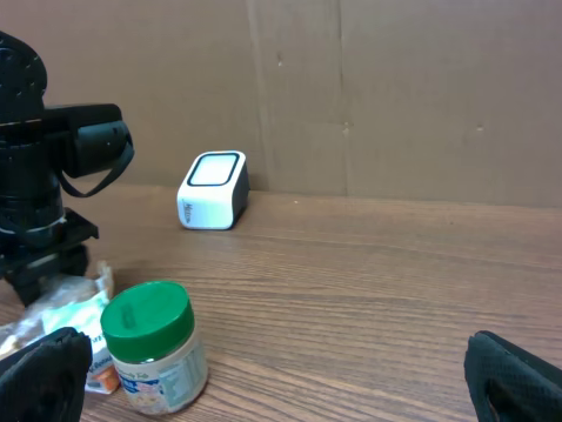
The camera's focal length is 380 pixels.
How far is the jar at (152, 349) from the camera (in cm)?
26.0
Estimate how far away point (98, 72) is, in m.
0.759
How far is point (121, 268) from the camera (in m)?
0.503
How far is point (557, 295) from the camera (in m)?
0.372
